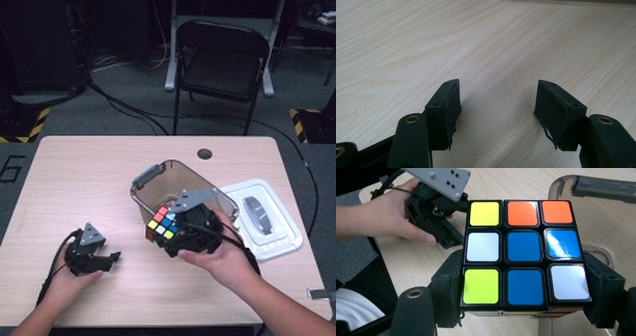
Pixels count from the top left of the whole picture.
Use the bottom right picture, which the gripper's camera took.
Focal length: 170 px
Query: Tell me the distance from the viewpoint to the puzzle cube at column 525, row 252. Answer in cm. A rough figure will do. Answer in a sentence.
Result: From where the picture was taken, the puzzle cube at column 525, row 252 is about 8 cm away.
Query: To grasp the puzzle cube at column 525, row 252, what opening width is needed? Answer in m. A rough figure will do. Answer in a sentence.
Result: From the image, the width of the puzzle cube at column 525, row 252 is estimated at 0.06 m.
